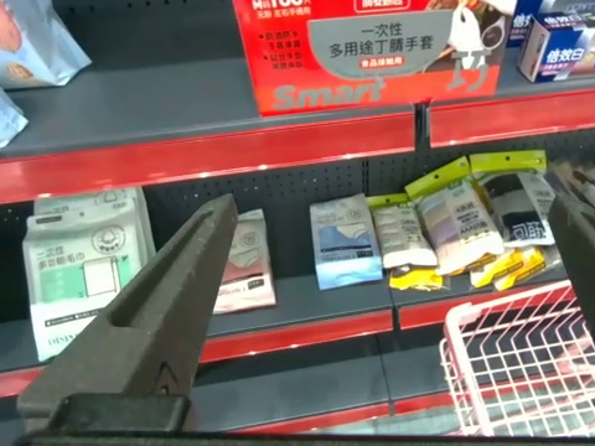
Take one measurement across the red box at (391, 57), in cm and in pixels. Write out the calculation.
Physical span ≈ 22.5 cm
Opposite edges: (247, 57), (502, 57)
Span in the image = 502 − 247 = 255 px
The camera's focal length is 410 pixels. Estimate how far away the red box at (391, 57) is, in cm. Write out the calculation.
Distance from the camera = focal length × physical span / span in the image = 410 × 22.5 / 255 = 36.2 cm
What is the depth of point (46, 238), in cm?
68.6
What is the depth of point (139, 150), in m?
0.369
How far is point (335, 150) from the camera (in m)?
0.395
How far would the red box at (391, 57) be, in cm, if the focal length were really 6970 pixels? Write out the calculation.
Distance from the camera = focal length × physical span / span in the image = 6970 × 22.5 / 255 = 615.0 cm
